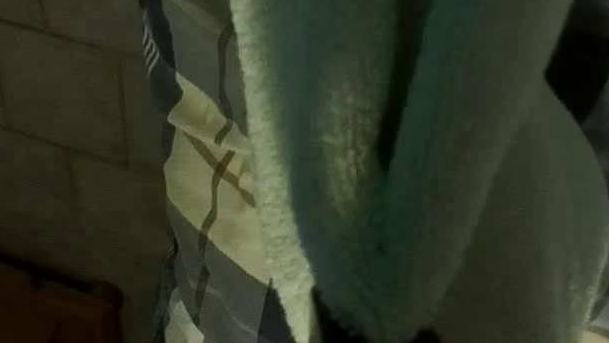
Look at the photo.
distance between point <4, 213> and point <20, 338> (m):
0.36
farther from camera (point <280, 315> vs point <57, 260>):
point <57, 260>
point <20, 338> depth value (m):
1.98
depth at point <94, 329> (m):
2.06
